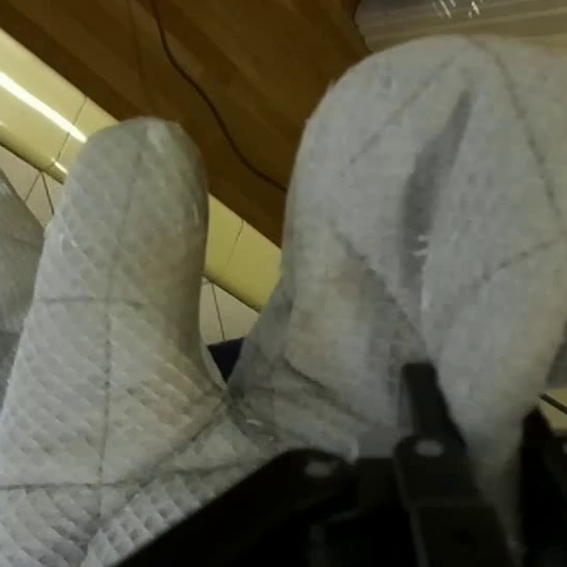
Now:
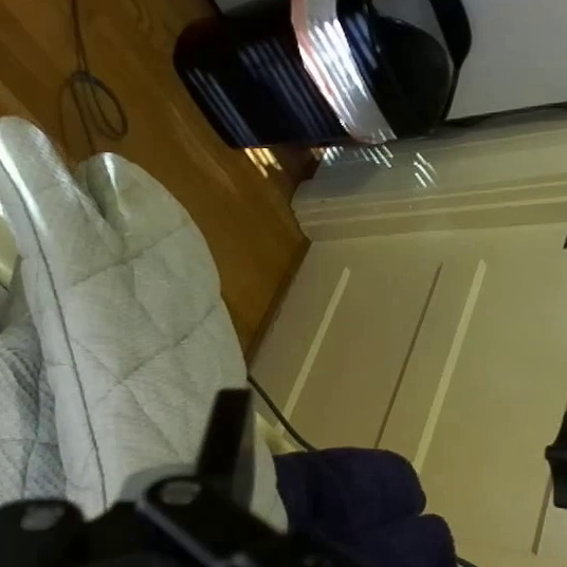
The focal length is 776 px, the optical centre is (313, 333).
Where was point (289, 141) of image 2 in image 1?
out of view
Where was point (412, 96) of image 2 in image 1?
out of view
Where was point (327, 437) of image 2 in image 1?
hidden
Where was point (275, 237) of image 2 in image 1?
[338, 52]
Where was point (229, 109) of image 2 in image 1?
out of view
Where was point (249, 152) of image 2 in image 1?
out of view
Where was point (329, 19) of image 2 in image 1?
out of view
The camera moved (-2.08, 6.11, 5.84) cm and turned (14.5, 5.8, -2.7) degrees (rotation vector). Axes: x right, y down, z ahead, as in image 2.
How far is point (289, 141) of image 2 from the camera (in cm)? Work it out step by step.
Same point in image 1: out of view, so can't triangulate
Estimated depth: about 174.9 cm
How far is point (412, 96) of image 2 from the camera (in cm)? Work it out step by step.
Same point in image 1: out of view, so can't triangulate
Estimated depth: about 152.3 cm
